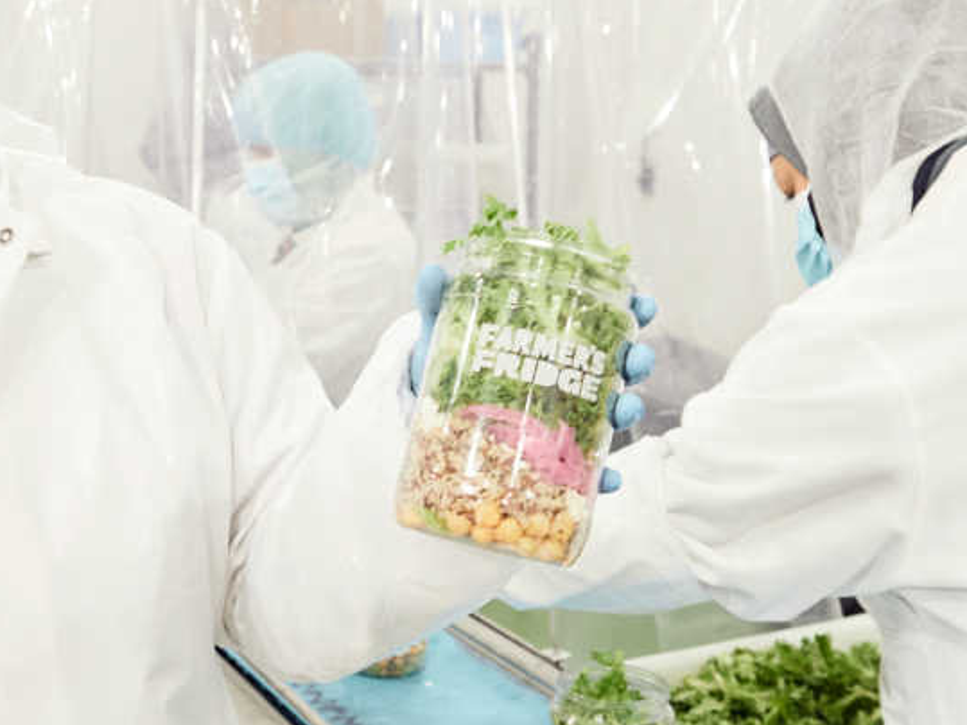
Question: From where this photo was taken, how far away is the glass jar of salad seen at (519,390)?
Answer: Looking through the camera, the glass jar of salad seen at (519,390) is about 676 millimeters away.

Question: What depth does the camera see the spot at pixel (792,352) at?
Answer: The camera sees the spot at pixel (792,352) at a depth of 1082 millimeters.

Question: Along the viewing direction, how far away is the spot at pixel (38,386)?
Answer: The spot at pixel (38,386) is at a depth of 797 millimeters.

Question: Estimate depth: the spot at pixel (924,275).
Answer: The estimated depth of the spot at pixel (924,275) from the camera is 1065 millimeters.

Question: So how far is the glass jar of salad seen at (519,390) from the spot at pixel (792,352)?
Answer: The straight-line distance between the glass jar of salad seen at (519,390) and the spot at pixel (792,352) is 456 millimeters.

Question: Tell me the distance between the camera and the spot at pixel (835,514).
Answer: The distance from the camera to the spot at pixel (835,514) is 1072 millimeters.

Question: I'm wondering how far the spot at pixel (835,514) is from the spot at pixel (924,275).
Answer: In the real scene, the spot at pixel (924,275) and the spot at pixel (835,514) are separated by 186 millimeters, point to point.

